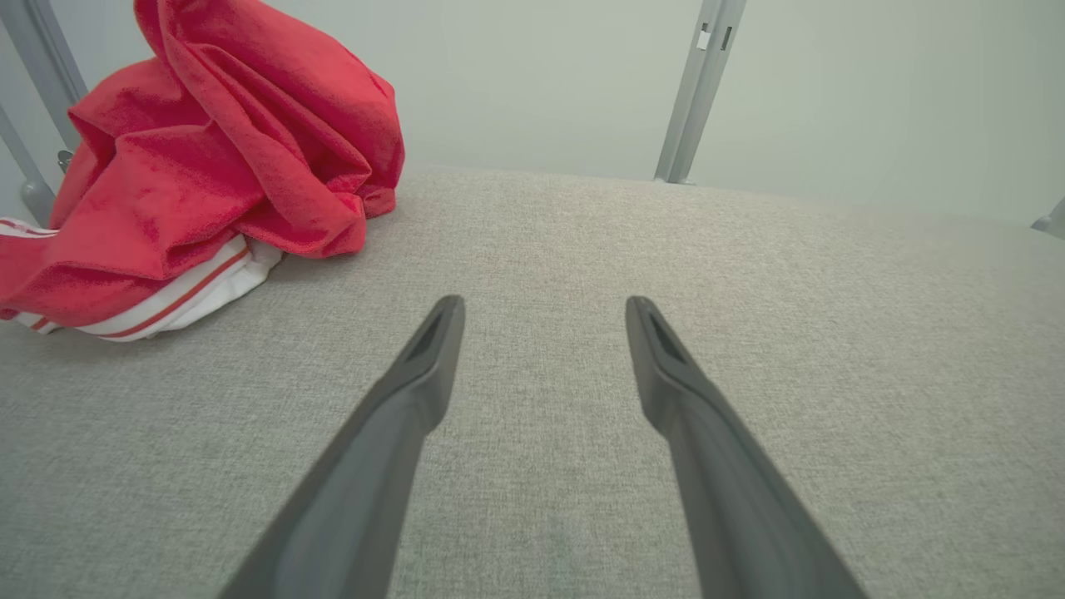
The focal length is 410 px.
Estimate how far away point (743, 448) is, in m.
0.068
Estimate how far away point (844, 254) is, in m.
0.306
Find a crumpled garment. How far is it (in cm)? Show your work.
Location: (217, 158)
Edges: (118, 341), (311, 28)
Span in pixels = √((311 - 118)² + (341 - 28)²) = 368 px
Physical span ≈ 18.0 cm
Depth = focal length · physical span / span in pixels = 410 · 18.0 / 368 = 20.1 cm
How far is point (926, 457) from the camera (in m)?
0.181
